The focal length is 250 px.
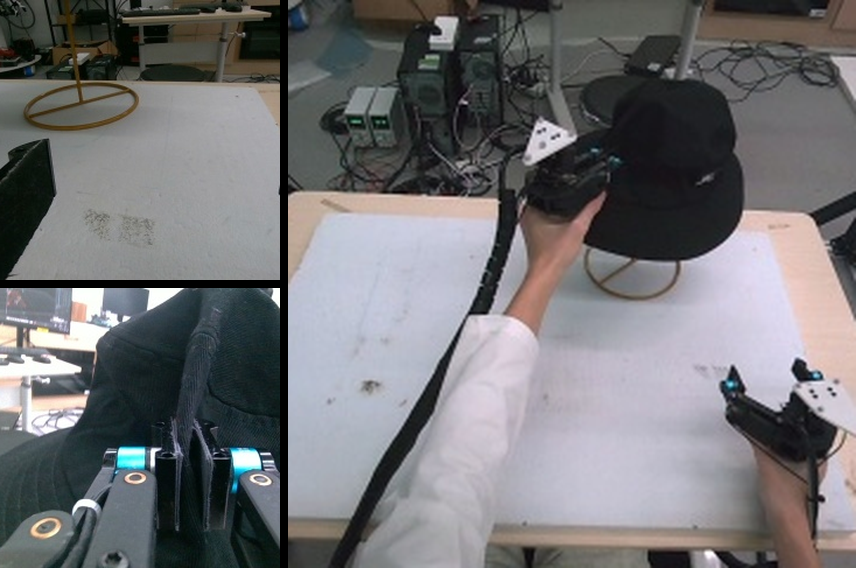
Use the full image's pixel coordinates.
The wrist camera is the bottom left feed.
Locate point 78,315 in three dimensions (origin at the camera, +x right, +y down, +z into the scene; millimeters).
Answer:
(-573, -1063, 2425)

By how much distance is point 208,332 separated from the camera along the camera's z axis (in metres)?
0.10

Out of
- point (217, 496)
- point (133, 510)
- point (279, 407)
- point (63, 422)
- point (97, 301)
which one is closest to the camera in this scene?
point (133, 510)

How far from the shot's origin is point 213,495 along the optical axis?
87mm

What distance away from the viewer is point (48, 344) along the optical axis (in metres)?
2.26

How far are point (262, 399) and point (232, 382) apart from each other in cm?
1.9

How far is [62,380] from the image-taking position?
2571 mm

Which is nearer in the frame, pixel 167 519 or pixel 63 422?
pixel 167 519

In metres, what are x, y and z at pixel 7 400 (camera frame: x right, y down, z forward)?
(-0.851, -0.177, 1.690)

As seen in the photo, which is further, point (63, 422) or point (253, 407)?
point (63, 422)

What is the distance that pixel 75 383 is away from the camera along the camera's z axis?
8.758ft

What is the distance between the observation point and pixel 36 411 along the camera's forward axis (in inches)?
97.06

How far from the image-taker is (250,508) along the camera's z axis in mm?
64

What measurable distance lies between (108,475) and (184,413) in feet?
0.13

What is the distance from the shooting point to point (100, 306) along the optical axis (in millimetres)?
2981

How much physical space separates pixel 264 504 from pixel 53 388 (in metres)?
2.65

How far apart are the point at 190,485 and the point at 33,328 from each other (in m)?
1.74
